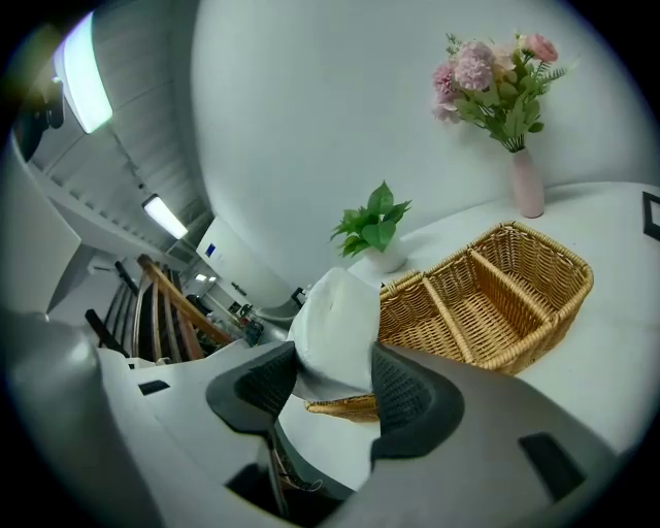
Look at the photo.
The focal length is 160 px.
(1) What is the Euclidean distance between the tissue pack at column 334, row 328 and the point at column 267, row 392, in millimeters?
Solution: roughly 53 millimeters
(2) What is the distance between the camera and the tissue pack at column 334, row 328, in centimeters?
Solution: roughly 9.5 centimeters
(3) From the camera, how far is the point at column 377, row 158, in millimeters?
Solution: roughly 377 millimeters
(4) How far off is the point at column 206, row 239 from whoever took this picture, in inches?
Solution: roughly 90.4 inches
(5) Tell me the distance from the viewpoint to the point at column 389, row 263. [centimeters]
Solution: roughly 36.7 centimeters
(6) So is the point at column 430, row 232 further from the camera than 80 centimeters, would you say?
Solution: no
